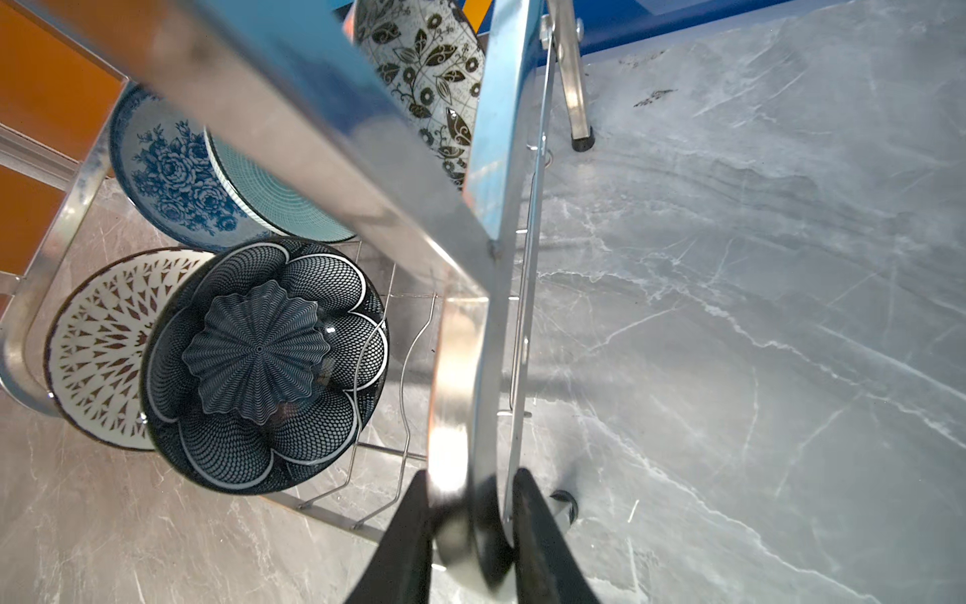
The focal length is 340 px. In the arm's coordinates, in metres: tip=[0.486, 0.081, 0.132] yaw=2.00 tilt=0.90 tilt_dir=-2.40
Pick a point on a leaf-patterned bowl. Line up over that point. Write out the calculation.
Leaf-patterned bowl: pixel (414, 36)
Going straight down, the gripper lands at: (475, 488)
Gap right in the picture ~ -0.039 m
Gap up in the picture ~ 0.206 m
Picture right, in the arm's axes = (cos(yaw), sin(yaw)) = (cos(2.00), sin(2.00)) = (-0.416, 0.909)
Picture up, in the arm's axes = (-sin(yaw), cos(yaw)) = (-0.909, -0.416)
Move = gap right * picture right + gap up * picture up = -0.039 * (-0.416, 0.909) + 0.206 * (-0.909, -0.416) = (-0.171, -0.121) m
Target = tip + move = (0.486, 0.081) + (-0.171, -0.121) = (0.315, -0.040) m
Distance to move = sqrt((-0.171)**2 + (-0.121)**2) = 0.209 m
Already lined up (within 0.02 m)? 0.209 >= 0.02, so no
